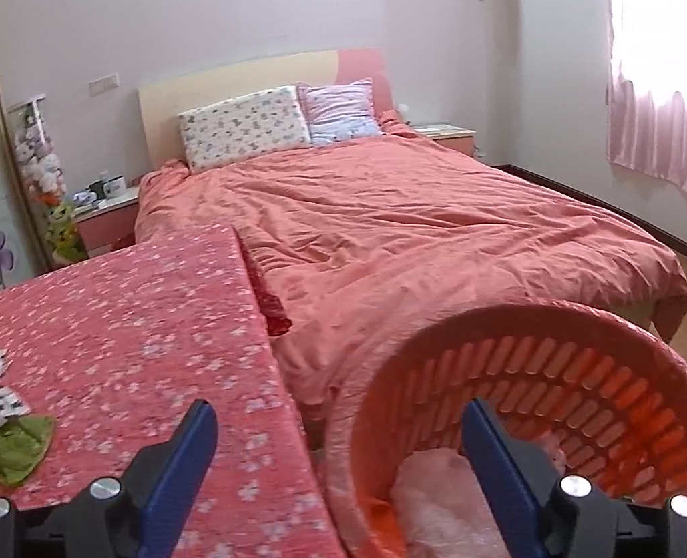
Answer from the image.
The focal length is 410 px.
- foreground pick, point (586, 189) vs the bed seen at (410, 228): bed seen at (410, 228)
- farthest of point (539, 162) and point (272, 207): point (539, 162)
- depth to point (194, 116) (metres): 1.99
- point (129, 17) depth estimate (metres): 1.77
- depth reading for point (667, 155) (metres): 1.68
